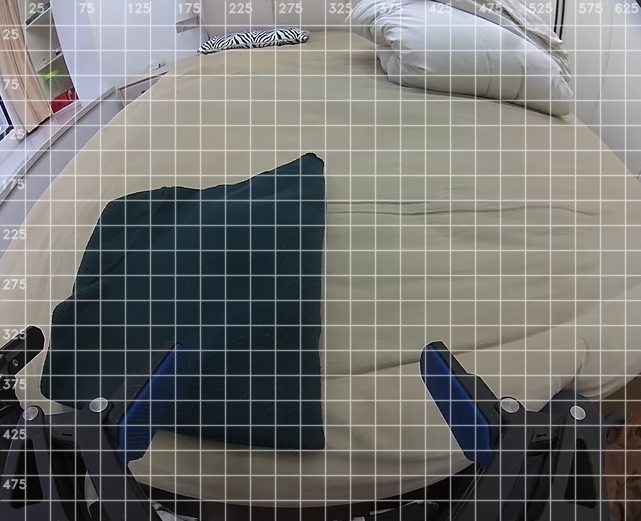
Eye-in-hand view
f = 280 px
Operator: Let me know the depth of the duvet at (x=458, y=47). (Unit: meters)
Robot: 0.464 meters.
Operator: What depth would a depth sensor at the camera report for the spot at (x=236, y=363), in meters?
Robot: 0.169 meters.
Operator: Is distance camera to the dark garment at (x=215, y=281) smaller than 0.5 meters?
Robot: Yes.
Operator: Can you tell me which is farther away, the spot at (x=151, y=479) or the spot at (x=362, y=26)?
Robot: The spot at (x=362, y=26).
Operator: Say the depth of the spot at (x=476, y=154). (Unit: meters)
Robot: 0.382 meters.
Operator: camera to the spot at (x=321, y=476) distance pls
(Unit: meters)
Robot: 0.140 meters.
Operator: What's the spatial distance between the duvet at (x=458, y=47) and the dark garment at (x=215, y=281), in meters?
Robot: 0.705 meters.
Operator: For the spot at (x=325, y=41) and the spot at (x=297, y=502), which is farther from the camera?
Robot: The spot at (x=325, y=41).
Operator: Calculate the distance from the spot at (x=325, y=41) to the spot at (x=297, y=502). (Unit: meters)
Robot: 1.634 meters.
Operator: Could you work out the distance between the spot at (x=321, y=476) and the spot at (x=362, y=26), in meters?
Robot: 1.030 meters.
